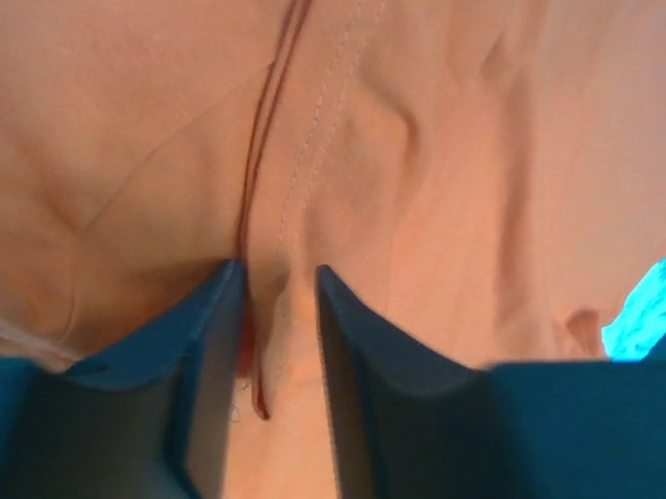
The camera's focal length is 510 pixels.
Input: Does reaching the cloth located at (430,94) mean moving the hand left or right?
A. left
B. right
Output: B
Input: What's the depth to the cloth located at (430,94)?
A. 26.3 cm
B. 44.7 cm
C. 15.4 cm
Output: C
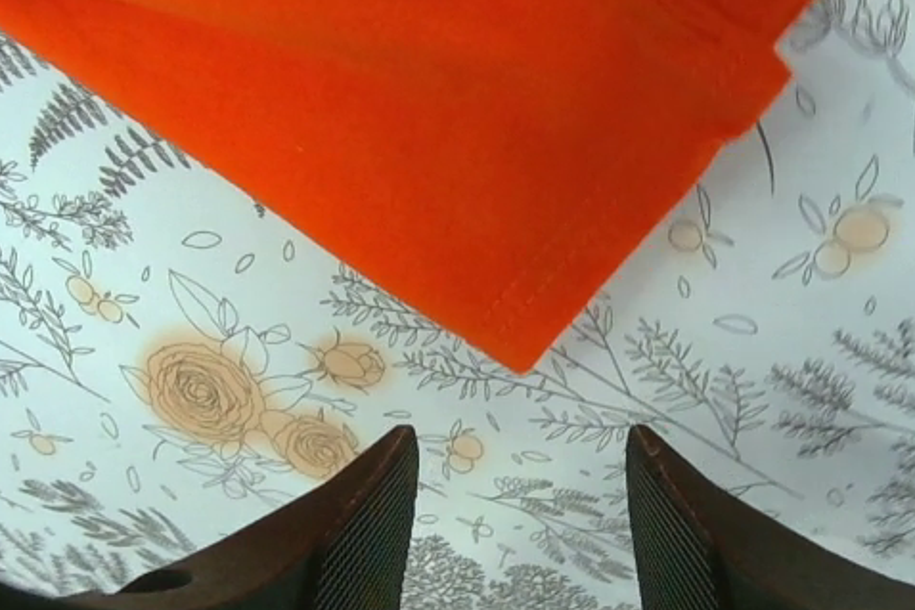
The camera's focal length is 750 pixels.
Input: What's the depth to the cloth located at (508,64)?
A. 37.3 cm
B. 17.0 cm
C. 81.4 cm
Output: B
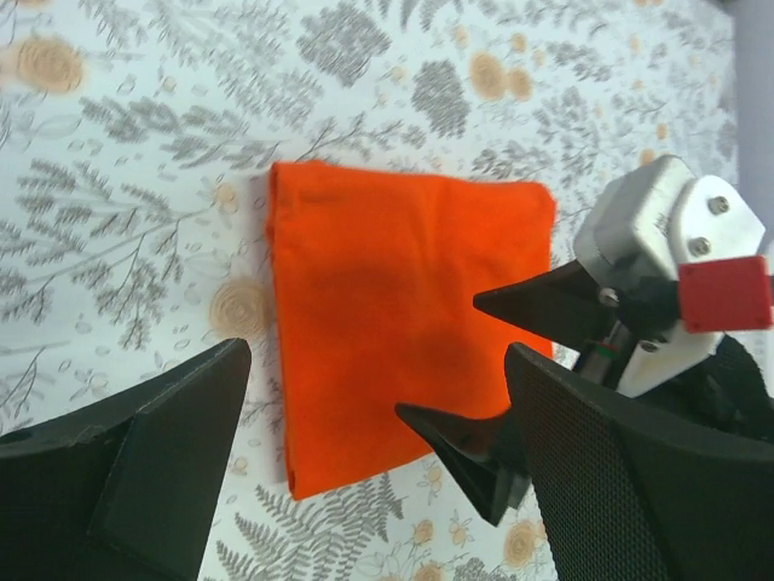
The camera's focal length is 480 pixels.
Input: What's the depth to the cloth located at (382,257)?
A. 62.6 cm
B. 32.5 cm
C. 120.6 cm
D. 16.9 cm
Output: B
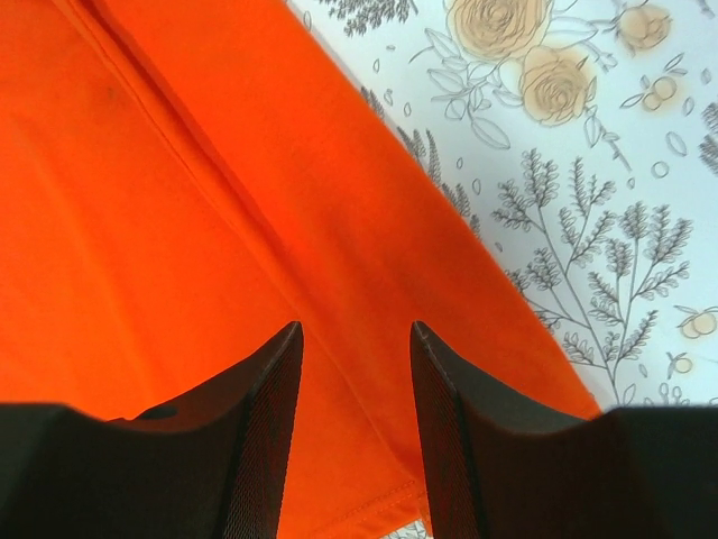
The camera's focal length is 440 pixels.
Input: What's the depth to the cloth located at (205,193)?
A. 15.3 cm
B. 23.1 cm
C. 34.8 cm
Output: B
